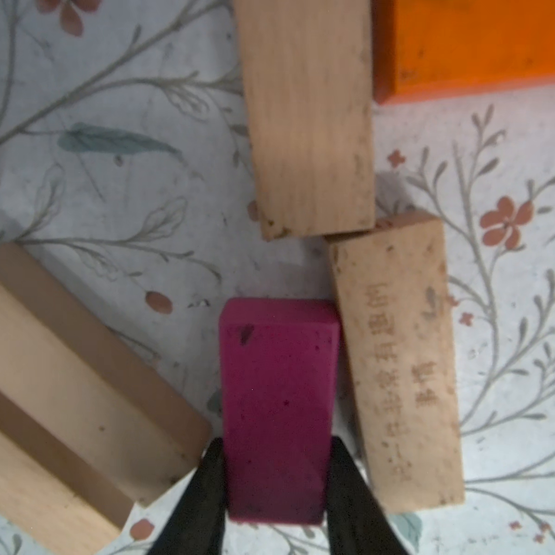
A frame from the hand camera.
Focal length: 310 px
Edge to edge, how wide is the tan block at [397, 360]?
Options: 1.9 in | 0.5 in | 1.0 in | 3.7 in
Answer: 1.0 in
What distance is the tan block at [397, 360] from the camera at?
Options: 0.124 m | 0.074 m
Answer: 0.074 m
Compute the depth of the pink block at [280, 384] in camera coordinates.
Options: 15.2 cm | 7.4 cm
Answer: 7.4 cm
